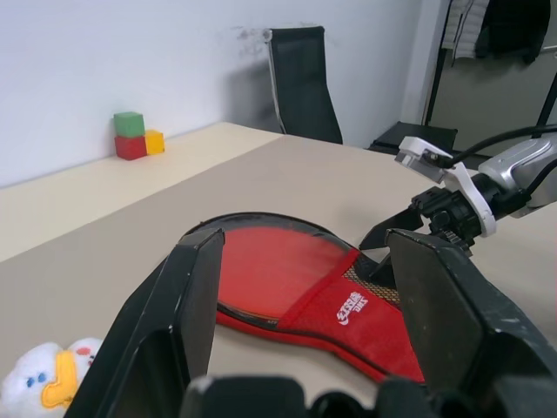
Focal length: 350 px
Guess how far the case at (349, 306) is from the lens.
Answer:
It's 302 mm away.
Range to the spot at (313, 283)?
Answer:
Its depth is about 342 mm.
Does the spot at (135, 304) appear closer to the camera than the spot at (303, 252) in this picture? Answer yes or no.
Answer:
yes
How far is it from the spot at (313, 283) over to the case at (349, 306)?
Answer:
Somewhere around 50 mm.
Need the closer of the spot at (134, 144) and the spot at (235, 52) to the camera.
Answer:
The spot at (134, 144) is closer.
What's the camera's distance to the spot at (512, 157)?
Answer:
329 mm, roughly.
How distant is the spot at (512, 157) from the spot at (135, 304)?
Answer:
Best guess: 370 mm.
